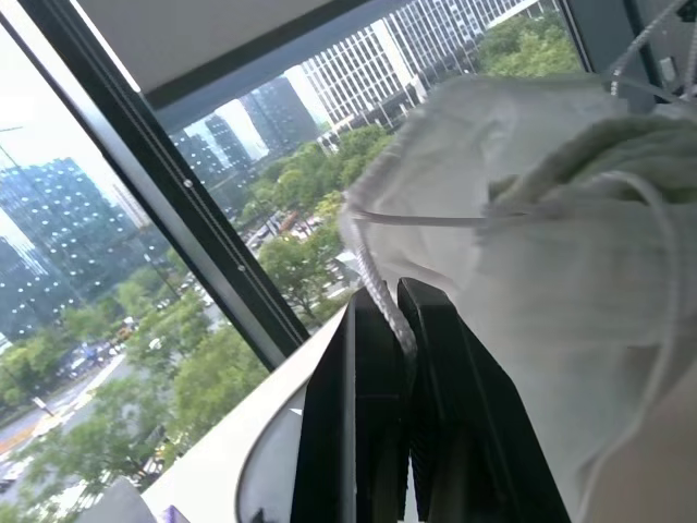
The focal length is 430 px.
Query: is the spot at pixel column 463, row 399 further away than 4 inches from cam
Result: no
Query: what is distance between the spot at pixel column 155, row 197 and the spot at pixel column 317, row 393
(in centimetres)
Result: 86.1
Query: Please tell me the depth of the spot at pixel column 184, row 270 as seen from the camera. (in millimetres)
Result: 954
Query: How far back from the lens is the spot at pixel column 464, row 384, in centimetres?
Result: 6.6
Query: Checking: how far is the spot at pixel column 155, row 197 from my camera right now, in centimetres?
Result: 83.0
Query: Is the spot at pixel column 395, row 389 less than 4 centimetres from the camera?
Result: no
